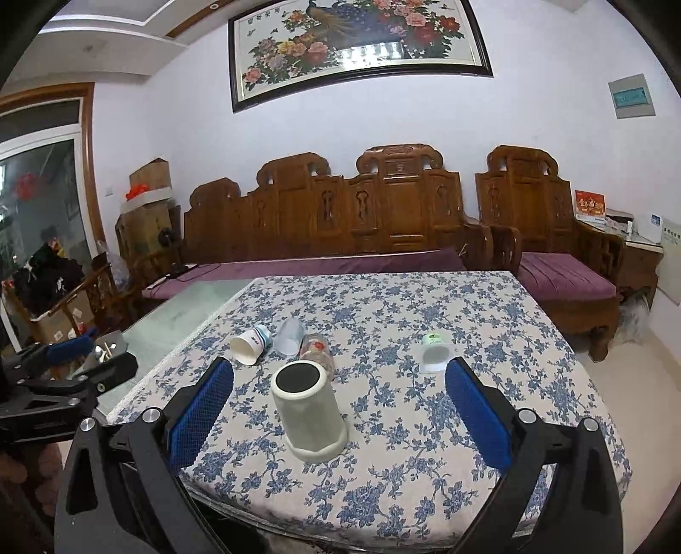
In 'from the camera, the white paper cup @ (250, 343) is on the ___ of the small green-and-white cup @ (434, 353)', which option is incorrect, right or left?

right

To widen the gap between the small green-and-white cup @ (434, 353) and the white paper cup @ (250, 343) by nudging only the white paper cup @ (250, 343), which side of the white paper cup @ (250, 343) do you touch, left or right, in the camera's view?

right

